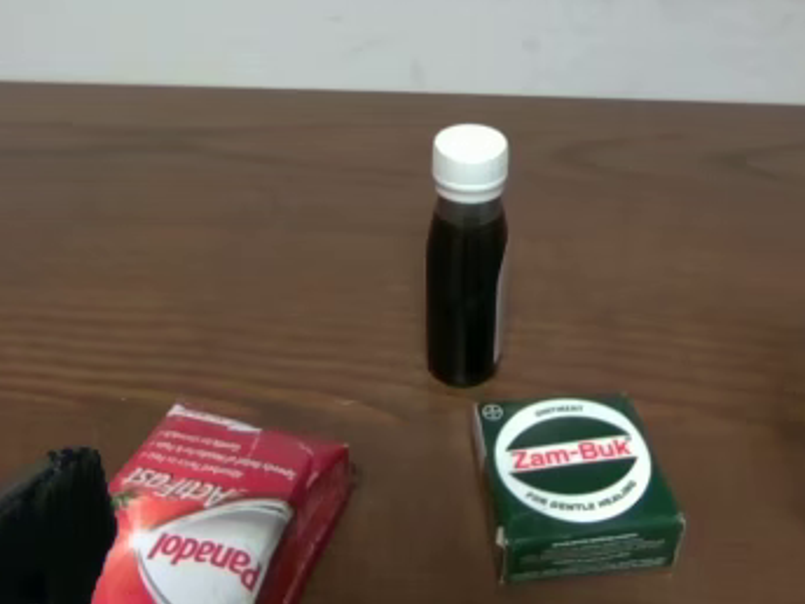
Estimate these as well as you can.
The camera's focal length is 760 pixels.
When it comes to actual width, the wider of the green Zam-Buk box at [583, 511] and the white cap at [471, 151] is the green Zam-Buk box.
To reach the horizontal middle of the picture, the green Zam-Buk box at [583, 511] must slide left.
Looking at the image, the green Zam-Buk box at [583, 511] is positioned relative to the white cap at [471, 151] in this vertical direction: down.
